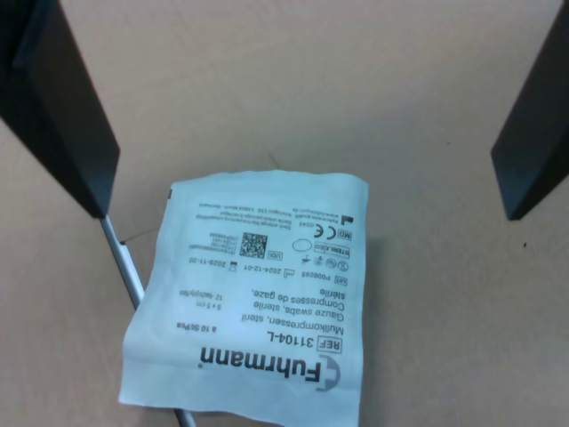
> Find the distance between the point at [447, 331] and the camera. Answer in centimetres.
approx. 19.3 centimetres
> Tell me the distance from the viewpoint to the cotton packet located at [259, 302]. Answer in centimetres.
approx. 17.0 centimetres
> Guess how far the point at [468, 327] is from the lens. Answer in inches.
approx. 7.6 inches
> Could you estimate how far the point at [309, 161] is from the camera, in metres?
approx. 0.239 metres
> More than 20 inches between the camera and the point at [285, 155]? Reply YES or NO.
NO
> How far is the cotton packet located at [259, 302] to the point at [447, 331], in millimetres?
approx. 70 millimetres
